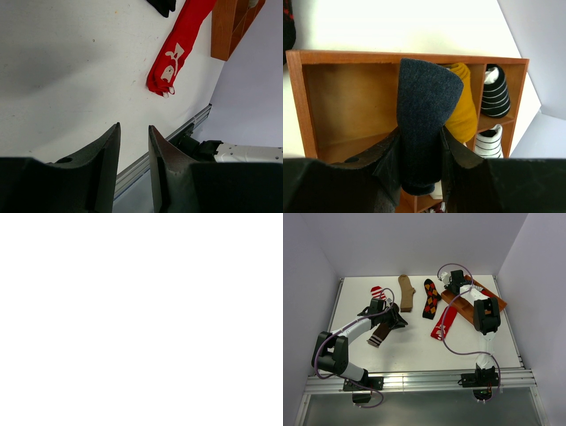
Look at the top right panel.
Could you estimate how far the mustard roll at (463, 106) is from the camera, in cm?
Roughly 16.9 centimetres.
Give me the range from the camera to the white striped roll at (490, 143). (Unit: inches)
8.7 inches.
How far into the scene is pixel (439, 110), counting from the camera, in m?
About 0.116 metres from the camera.
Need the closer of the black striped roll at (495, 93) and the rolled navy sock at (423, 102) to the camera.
It's the rolled navy sock.
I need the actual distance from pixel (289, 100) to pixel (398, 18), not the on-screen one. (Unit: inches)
The distance is about 4.8 inches.
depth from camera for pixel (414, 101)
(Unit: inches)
It's roughly 4.4 inches from the lens.
